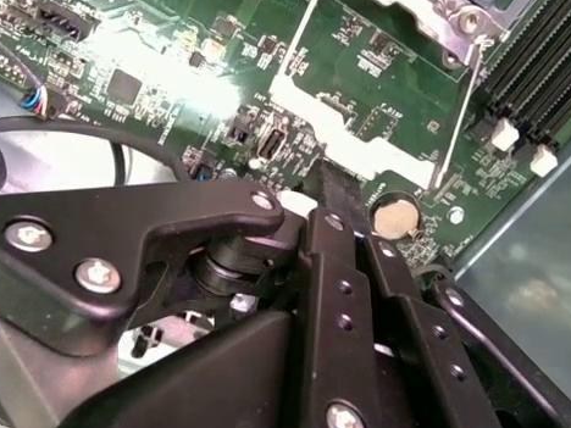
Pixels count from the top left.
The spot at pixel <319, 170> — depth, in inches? 6.3 inches.
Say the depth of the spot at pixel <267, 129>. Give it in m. 0.186 meters.
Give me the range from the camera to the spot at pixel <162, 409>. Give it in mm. 62 millimeters.
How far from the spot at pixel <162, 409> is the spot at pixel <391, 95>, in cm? 15.3 centimeters.
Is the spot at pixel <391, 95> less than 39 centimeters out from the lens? Yes.
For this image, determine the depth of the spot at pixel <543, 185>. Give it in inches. 7.7 inches.
